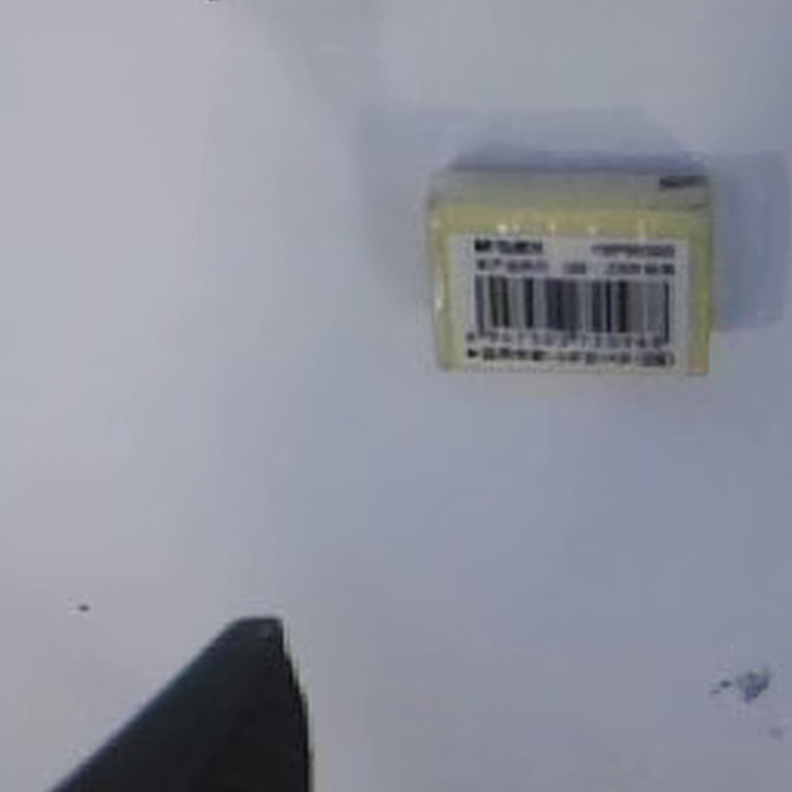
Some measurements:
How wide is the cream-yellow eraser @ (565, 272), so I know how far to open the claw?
1.3 inches

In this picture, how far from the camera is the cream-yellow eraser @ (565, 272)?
6.7 inches

